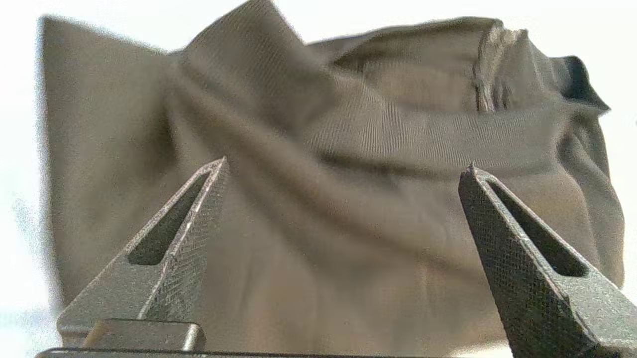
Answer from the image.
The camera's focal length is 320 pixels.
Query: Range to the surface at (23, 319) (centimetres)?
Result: 20.2 cm.
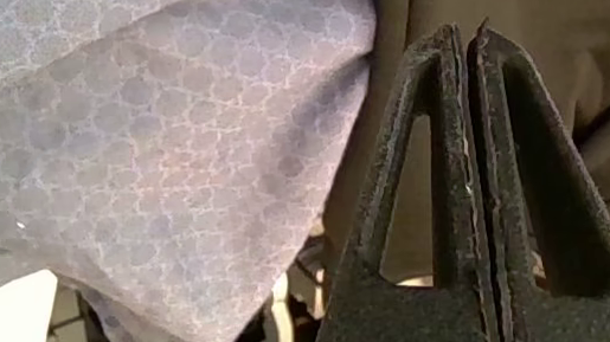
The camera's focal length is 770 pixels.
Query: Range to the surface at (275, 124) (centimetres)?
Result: 18.7 cm.
